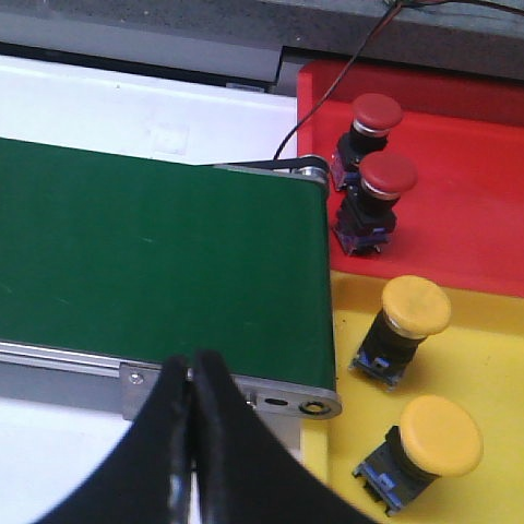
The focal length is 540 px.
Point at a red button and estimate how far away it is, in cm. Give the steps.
Location: (377, 111)
Endpoints: (354, 111), (402, 111)
Size in the image = 402 − 354 = 48 px
Actual size ≈ 3.5 cm
Distance from the camera = focal length × actual size ÷ size in the image = 540 × 3.5 ÷ 48 = 39.4 cm
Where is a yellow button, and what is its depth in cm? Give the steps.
Location: (442, 437)
Endpoints: (401, 435), (480, 435)
Size in the image = 480 − 401 = 79 px
Actual size ≈ 3.7 cm
Distance from the camera = focal length × actual size ÷ size in the image = 540 × 3.7 ÷ 79 = 25.3 cm
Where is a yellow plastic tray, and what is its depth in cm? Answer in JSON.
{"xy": [483, 362], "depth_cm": 36.1}
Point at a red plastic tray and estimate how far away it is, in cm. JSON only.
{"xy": [466, 234], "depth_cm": 43.6}
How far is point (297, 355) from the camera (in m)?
0.280
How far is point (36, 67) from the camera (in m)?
0.540
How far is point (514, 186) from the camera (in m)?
0.475
